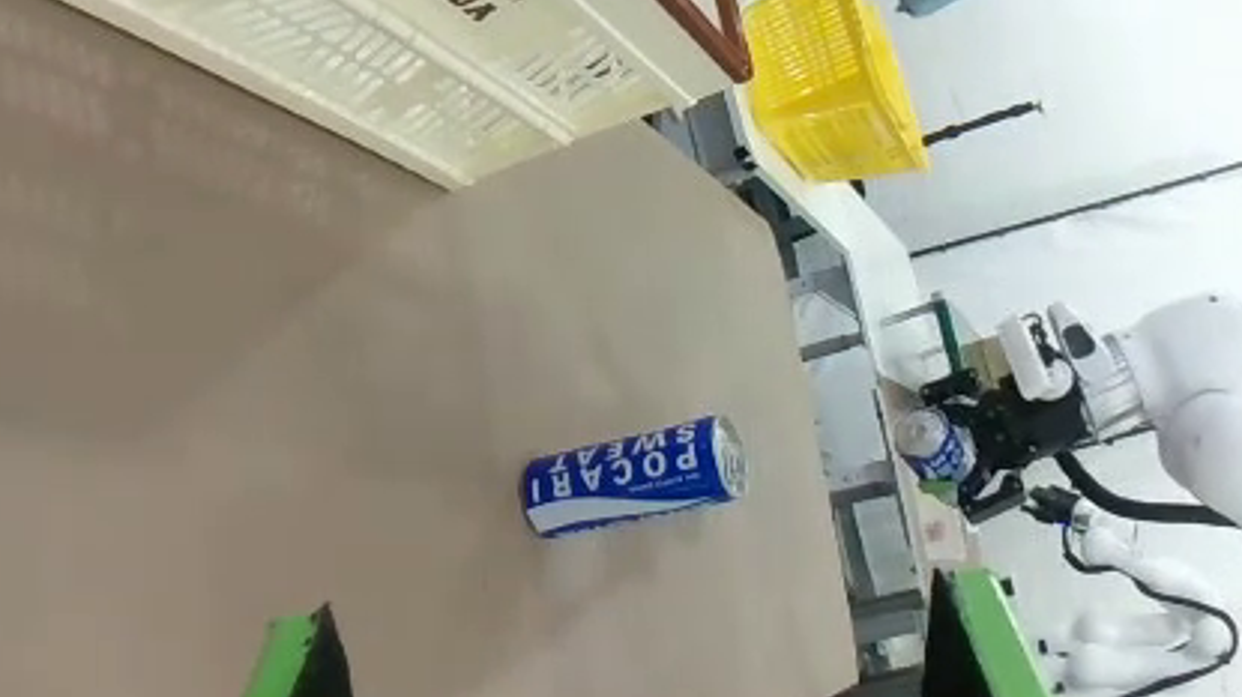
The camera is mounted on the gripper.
**Question:** Range to the can @ column 683, row 468? Tell me briefly.
**Answer:** From the lens, the can @ column 683, row 468 is about 61.5 centimetres away.

**Question:** Check whether the width of the can @ column 683, row 468 is under 2 centimetres.
**Answer:** No

**Question:** What's the real length of the can @ column 683, row 468, longest dimension? Tell me briefly.
**Answer:** The true length of the can @ column 683, row 468, not its pixel size, is 13.6 centimetres.

